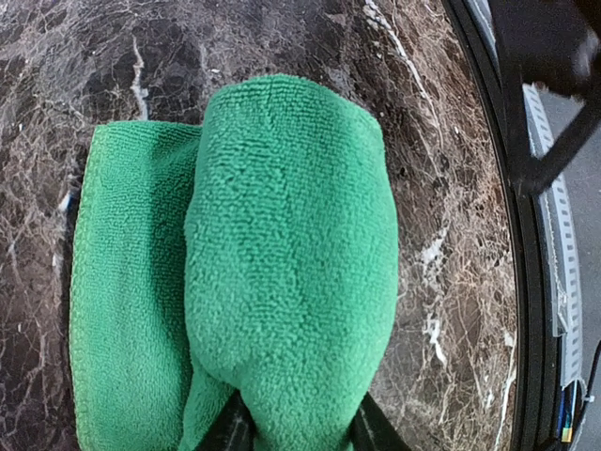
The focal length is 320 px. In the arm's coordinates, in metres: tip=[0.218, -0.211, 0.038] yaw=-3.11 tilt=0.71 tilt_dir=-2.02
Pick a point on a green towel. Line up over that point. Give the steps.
Green towel: pixel (269, 304)
Where the gripper would land: (300, 397)
Gap right in the picture ≈ -0.015 m
Gap up in the picture ≈ 0.031 m
Picture right, in the arm's axes = (cos(yaw), sin(yaw)) = (cos(-3.11), sin(-3.11)) = (-1.000, -0.032)
Picture up, in the arm's axes = (-sin(yaw), cos(yaw)) = (0.032, -1.000)
Move = gap right * picture right + gap up * picture up = -0.015 * (-1.000, -0.032) + 0.031 * (0.032, -1.000) = (0.016, -0.031) m
Target = tip + move = (0.218, -0.211) + (0.016, -0.031) = (0.234, -0.242) m
Length of the move = sqrt(0.016^2 + (-0.031)^2) = 0.035 m
Lined up before moving (within 0.02 m)? 0.035 >= 0.02, so no
